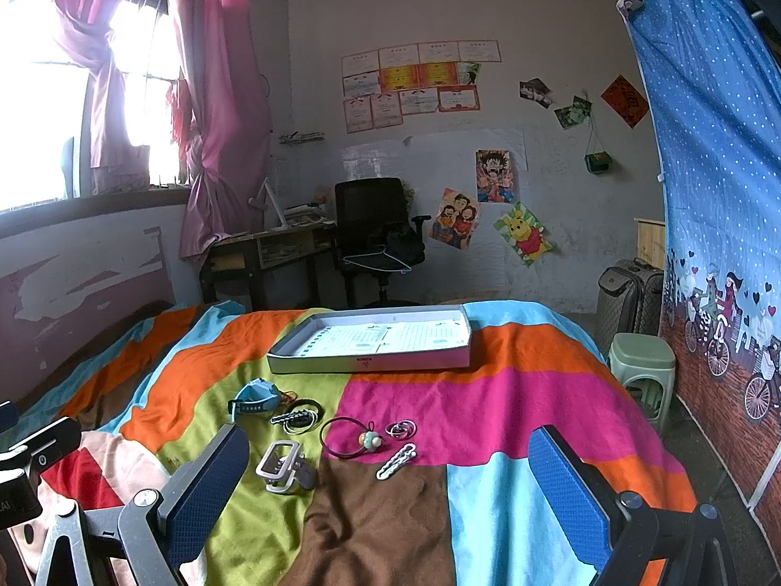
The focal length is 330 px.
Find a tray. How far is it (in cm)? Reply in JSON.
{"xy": [372, 365], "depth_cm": 52.2}
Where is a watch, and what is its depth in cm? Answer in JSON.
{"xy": [253, 397], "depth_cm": 47.7}
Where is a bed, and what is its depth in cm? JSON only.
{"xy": [490, 399], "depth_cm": 42.5}
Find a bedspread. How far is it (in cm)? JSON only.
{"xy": [372, 562], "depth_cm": 22.8}
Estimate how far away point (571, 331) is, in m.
0.670
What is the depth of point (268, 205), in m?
1.851
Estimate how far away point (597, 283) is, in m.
2.012
